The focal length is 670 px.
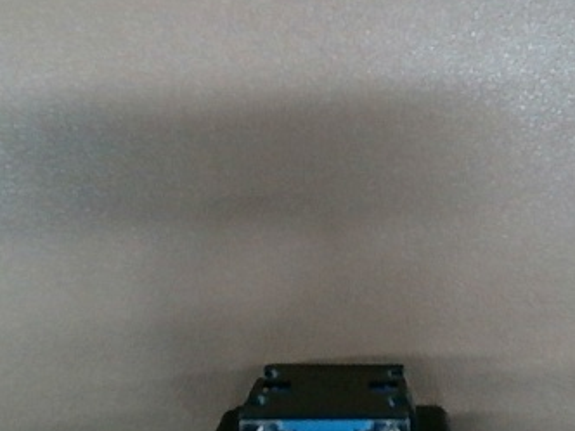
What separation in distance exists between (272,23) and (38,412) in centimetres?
10.6

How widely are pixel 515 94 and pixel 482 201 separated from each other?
2.5 cm

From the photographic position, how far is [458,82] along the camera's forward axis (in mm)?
142

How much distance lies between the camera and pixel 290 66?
5.78 inches

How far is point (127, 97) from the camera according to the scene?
0.503 feet

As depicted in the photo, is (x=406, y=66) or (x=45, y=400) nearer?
(x=406, y=66)

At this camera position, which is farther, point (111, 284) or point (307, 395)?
point (111, 284)

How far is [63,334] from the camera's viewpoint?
0.16 meters

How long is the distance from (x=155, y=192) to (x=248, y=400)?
50mm

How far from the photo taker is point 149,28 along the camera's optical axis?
0.494 feet

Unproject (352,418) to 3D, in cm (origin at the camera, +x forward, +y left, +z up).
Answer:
(12.9, -1.3, -3.9)

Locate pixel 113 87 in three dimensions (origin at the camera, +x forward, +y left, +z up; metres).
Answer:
(0.154, 0.038, 0.028)

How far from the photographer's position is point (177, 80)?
0.15 meters

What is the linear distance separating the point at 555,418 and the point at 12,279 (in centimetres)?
12.9

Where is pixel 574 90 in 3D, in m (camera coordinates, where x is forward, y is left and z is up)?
(0.138, -0.062, 0.027)

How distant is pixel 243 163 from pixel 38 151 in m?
0.05

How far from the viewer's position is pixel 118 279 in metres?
0.16

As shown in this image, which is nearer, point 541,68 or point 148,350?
point 541,68

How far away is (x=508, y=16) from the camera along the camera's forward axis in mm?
138

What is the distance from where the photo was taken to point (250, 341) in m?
0.16
